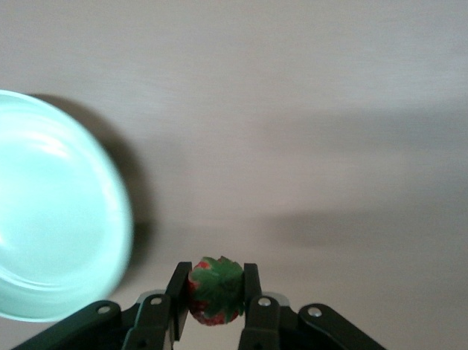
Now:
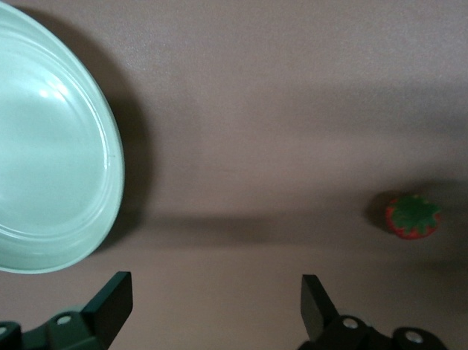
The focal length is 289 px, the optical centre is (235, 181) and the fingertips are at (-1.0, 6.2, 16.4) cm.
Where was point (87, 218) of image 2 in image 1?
[97, 268]
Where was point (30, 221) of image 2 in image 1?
[44, 271]
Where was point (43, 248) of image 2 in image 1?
[57, 297]
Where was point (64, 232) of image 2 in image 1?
[76, 282]
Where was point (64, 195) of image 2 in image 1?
[75, 247]
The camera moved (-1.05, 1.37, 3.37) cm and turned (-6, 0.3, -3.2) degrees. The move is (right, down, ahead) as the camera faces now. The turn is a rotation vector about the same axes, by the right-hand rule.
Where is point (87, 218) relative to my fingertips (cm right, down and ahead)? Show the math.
Match in image 1: (97, 268)
Lens distortion: small
Corrected for the turn = (97, 268) rotated by (6, -0.3, 3.2) degrees = (95, 228)
Shift in y = 228 − 218 = 10 px
Pixels from centre = 228 − 181 = 47 px
Depth = (focal length × move down − pixels from centre × move ahead) ÷ shift = (289 × 1.37 − 47 × 3.37) ÷ 10 = (395.93 − 158.39) ÷ 10 = 237.54 ÷ 10 = 23.8 cm
Right of the camera = (x − centre x) × depth ÷ focal length = (87 − 235) × 23.8 ÷ 289 = -12.2 cm
Down from the camera = (y − centre y) × depth ÷ focal length = (218 − 181) × 23.8 ÷ 289 = 3.0 cm
Offset = (right, down, depth) − fingertips = (-12.2, 3.0, 23.8) − (-1.0, 6.2, 16.4) = (-11.2, -3.2, 7.4) cm
Between the fingers? no
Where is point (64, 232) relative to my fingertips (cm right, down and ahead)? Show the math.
Match in image 1: (76, 282)
Lens distortion: small
Corrected for the turn = (76, 282) rotated by (6, -0.3, 3.2) degrees = (74, 241)
Shift in x = 74 − 64 = 10 px
Pixels from centre = 74 − 235 = -161 px
Depth = (focal length × move right − pixels from centre × move ahead) ÷ shift = (289 × (-1.05) − (-161) × 3.37) ÷ 10 = (-303.45 − (-542.57)) ÷ 10 = 239.12 ÷ 10 = 23.9 cm
Right of the camera = (x − centre x) × depth ÷ focal length = (64 − 235) × 23.9 ÷ 289 = -14.1 cm
Down from the camera = (y − centre y) × depth ÷ focal length = (232 − 181) × 23.9 ÷ 289 = 4.2 cm
Offset = (right, down, depth) − fingertips = (-14.1, 4.2, 23.9) − (-1.0, 6.2, 16.4) = (-13.1, -2.0, 7.5) cm
Between the fingers? no
